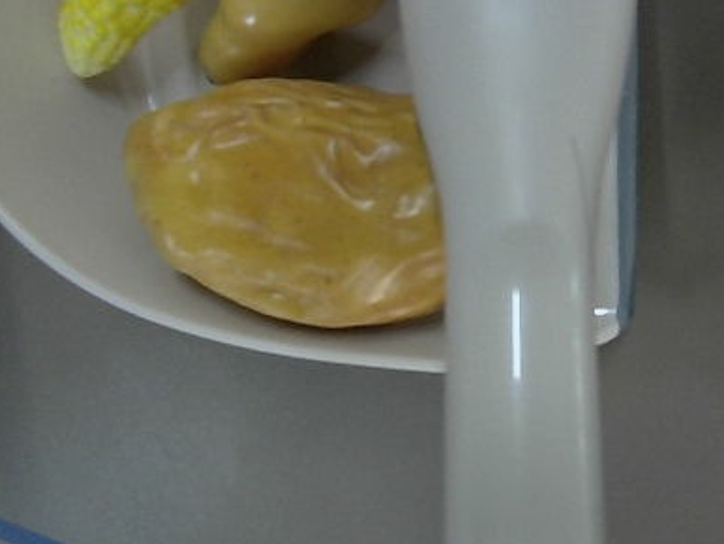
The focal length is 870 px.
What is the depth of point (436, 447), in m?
0.258
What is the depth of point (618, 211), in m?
0.206
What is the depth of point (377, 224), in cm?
19.4
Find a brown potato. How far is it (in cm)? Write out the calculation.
Position in the image: (284, 192)
Edges: (274, 79), (294, 320)
Span in pixels = sqrt((294 - 274)^2 + (320 - 79)^2) = 242 px
Physical span ≈ 5.7 cm
Distance from the camera = focal length * physical span / span in pixels = 870 * 5.7 / 242 = 20.5 cm
